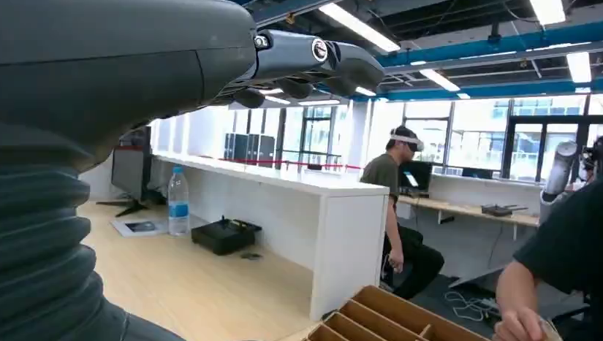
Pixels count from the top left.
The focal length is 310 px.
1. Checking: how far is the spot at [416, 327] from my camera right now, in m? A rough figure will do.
0.35 m
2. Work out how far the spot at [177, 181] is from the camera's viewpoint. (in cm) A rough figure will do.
101 cm
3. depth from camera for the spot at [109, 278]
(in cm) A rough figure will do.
66 cm
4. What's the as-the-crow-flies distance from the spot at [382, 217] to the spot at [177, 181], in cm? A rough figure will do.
67 cm
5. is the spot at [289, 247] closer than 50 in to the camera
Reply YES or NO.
YES
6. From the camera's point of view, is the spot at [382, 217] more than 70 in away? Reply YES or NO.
NO
